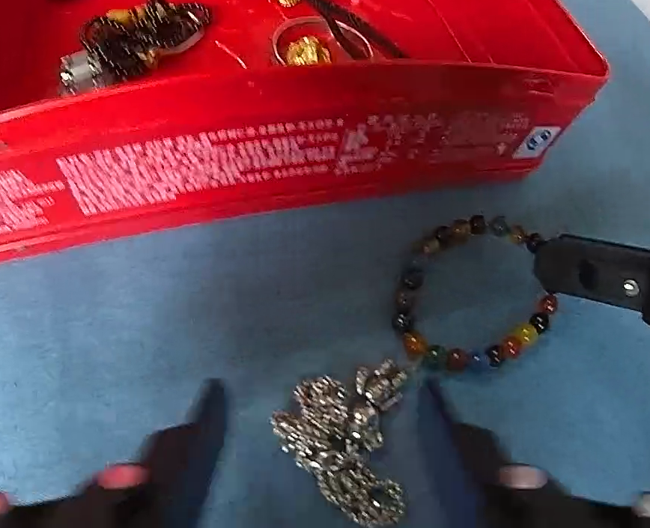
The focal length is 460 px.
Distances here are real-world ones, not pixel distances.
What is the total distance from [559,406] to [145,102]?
15.4 centimetres

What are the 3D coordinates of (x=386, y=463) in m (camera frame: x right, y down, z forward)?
(0.018, 0.057, 0.123)

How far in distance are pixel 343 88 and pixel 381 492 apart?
0.353ft

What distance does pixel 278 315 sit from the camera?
0.14m

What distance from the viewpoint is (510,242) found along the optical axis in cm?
16.5

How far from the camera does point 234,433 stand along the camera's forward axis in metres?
0.12

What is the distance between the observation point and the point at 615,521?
0.198 ft

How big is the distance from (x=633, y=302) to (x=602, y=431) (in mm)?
60

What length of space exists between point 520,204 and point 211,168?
12.2 cm

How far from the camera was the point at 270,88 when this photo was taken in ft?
0.32

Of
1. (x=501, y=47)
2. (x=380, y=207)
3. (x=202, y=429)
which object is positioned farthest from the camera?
(x=501, y=47)

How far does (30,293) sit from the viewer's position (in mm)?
123

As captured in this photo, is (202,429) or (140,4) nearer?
(202,429)

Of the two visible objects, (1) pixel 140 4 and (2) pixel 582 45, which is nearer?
(2) pixel 582 45

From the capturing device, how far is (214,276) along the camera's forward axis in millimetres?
138

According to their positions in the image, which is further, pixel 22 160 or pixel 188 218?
pixel 188 218

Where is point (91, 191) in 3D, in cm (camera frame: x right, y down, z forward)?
(-6.2, -2.0, 11.0)

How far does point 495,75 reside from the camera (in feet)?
0.37

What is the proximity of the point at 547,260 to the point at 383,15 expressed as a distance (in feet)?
0.51

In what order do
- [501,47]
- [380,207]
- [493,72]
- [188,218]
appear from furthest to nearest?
[501,47] → [380,207] → [188,218] → [493,72]

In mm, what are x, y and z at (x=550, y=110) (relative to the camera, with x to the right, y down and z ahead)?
(75, -51, 135)

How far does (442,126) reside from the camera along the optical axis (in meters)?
0.13

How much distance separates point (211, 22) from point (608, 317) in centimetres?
21.5
